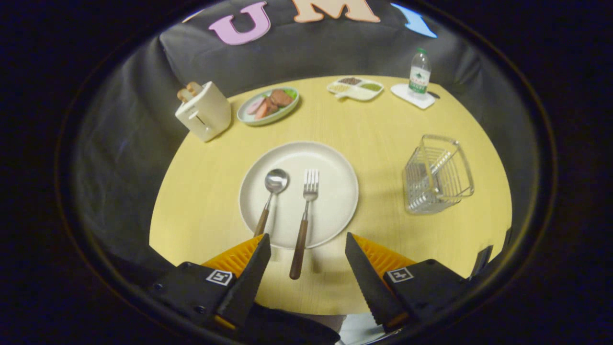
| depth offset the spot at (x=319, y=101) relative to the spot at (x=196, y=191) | 9.1cm |
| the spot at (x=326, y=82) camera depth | 49.3cm |
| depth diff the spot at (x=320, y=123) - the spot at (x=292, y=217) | 11.0cm |
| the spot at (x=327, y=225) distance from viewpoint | 23.1cm |
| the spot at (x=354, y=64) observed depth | 51.3cm |
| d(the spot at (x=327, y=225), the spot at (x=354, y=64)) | 75.8cm |
